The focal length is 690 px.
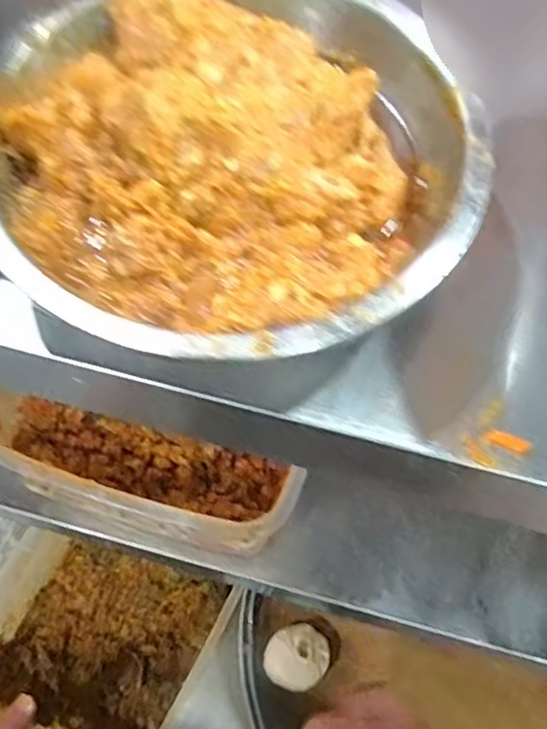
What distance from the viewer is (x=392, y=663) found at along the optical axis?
664mm

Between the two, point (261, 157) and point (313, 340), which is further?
point (261, 157)

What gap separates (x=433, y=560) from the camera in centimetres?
47.2

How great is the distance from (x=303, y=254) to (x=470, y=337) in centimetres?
13.4

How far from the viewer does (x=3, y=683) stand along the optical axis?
644 millimetres

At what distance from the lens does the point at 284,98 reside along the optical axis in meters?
0.23

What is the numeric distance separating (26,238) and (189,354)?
7.2cm

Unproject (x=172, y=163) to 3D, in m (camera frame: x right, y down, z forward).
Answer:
(-0.034, -0.068, 0.240)

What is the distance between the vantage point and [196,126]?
0.24 meters

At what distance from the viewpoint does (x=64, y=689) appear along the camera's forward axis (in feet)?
2.17

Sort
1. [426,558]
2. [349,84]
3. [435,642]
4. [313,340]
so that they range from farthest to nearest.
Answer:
[435,642] > [426,558] > [349,84] > [313,340]

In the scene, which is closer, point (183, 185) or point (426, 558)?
point (183, 185)

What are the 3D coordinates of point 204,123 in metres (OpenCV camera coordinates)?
(-0.023, -0.080, 0.237)

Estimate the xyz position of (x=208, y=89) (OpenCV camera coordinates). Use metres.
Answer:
(-0.022, -0.091, 0.237)

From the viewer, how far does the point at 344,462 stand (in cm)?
49.5

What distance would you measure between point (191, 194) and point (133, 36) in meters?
0.06

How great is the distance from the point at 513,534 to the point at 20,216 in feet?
1.25

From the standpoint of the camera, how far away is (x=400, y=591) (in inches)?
18.40

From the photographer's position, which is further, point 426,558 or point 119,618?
point 119,618

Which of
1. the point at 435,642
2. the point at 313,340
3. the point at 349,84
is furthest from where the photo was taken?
the point at 435,642

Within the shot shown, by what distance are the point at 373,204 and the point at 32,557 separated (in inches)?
21.54

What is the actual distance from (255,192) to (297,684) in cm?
50.0

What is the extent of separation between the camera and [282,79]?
0.23m
